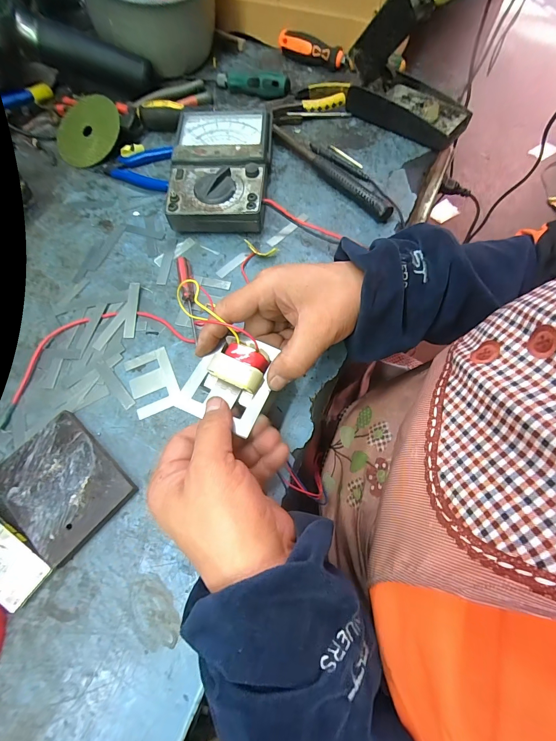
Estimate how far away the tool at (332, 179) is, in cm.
42.0
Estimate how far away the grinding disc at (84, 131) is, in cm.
46.0
